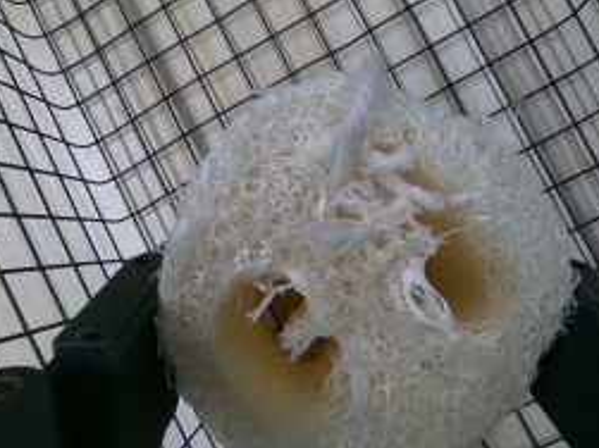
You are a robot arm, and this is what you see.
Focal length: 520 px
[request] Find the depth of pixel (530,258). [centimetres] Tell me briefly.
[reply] The depth of pixel (530,258) is 6.8 cm.
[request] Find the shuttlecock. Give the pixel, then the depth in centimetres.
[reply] I can't find the shuttlecock in this picture.
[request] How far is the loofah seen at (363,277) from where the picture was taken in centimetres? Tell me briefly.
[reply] The loofah seen at (363,277) has a depth from the camera of 6.5 cm.
